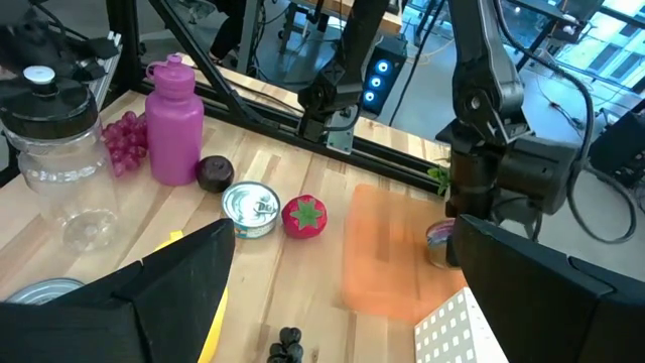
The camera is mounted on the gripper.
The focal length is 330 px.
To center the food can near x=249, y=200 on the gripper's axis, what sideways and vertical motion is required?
left: 116 mm and down: 143 mm
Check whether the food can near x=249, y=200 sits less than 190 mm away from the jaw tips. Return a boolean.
false
